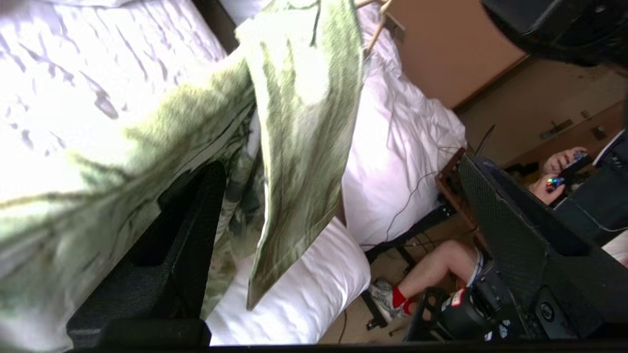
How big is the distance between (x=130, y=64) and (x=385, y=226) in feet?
3.83

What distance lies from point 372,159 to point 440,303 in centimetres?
85.3

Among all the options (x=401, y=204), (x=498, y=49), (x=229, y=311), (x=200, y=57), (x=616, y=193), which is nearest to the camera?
(x=616, y=193)

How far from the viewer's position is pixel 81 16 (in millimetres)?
782

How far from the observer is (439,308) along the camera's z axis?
625 mm

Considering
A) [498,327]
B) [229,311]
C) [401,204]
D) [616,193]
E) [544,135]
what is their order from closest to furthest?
[616,193] < [498,327] < [229,311] < [401,204] < [544,135]

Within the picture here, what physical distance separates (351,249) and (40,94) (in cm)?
82.3

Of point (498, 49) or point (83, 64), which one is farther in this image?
point (498, 49)

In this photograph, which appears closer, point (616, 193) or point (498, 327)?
point (616, 193)

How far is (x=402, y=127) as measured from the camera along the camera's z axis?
152.0 cm

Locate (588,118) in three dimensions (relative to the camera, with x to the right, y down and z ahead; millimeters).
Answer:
(3039, -691, 3437)

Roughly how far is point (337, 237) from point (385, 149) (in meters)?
0.60

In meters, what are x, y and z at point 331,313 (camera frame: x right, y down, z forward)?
(0.044, 0.337, 0.799)

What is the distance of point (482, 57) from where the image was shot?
2.40 meters

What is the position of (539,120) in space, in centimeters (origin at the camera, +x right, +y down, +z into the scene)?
(262.5, -71.1, 362.9)

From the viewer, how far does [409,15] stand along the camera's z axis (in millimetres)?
2546

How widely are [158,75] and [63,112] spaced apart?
266 mm

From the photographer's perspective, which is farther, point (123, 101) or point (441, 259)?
point (441, 259)

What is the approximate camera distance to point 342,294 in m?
0.85

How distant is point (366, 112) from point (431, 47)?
1.55 metres

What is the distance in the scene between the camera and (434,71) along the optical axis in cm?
260.8

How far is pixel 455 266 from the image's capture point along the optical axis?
1486mm

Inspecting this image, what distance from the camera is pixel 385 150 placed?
1.39 meters
